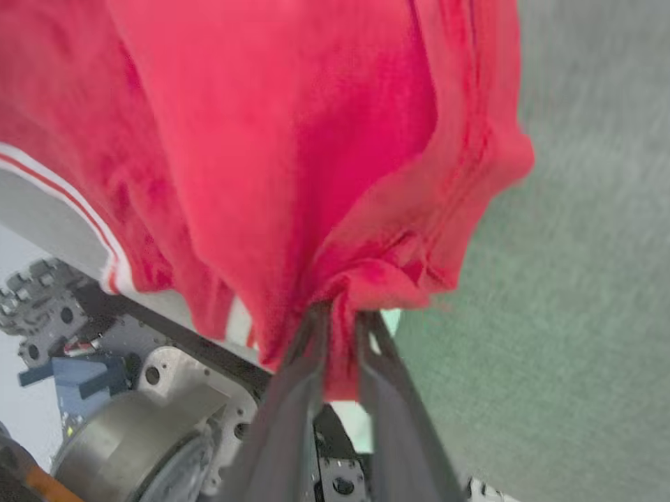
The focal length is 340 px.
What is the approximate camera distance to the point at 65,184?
0.146 metres

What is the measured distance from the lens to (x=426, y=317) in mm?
124

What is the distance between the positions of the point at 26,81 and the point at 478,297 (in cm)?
19.3

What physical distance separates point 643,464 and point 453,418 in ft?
0.202

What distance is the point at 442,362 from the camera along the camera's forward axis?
126mm

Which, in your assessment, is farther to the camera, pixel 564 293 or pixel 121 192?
pixel 121 192

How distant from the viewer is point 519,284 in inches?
4.40

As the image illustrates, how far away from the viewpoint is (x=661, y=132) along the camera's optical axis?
0.304ft

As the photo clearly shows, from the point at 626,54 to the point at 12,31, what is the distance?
21.4cm

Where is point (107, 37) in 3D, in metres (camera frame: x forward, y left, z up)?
(0.123, 0.084, 0.078)

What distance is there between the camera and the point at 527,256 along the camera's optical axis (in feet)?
0.359

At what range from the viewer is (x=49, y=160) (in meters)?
0.145

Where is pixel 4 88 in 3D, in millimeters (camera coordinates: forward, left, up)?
(136, 138, 68)

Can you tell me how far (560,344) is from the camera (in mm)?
112

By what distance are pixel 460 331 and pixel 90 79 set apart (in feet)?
0.544

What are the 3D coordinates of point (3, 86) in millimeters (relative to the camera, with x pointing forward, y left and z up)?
(136, 138, 69)

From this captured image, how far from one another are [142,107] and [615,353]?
0.593 feet

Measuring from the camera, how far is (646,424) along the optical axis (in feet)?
0.353

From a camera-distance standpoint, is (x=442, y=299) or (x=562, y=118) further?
(x=442, y=299)

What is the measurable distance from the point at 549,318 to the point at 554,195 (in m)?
0.039

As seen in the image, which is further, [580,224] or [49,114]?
[49,114]
